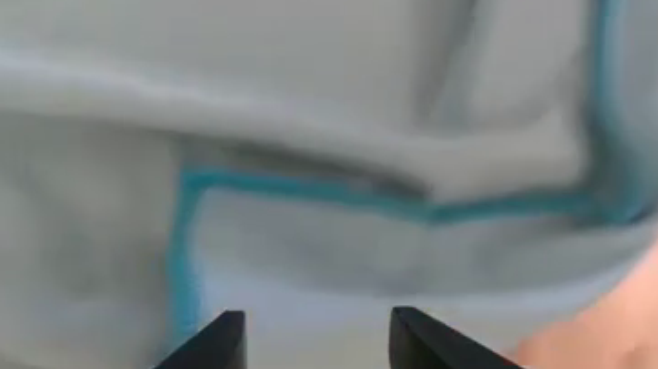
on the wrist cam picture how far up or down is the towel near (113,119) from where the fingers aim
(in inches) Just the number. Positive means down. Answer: -1.1
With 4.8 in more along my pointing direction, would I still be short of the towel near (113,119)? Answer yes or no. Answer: no
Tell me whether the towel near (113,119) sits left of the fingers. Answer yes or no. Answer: yes
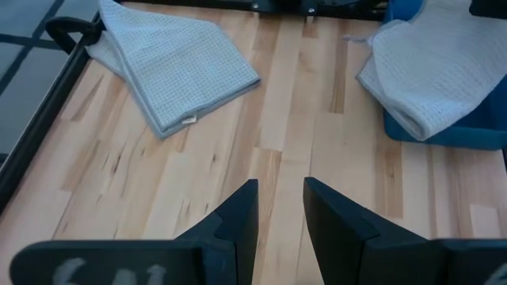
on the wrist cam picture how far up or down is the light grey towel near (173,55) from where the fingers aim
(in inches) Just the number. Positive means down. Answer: -2.0
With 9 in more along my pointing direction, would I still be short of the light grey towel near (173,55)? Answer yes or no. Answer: yes
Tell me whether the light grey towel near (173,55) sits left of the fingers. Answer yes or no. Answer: yes
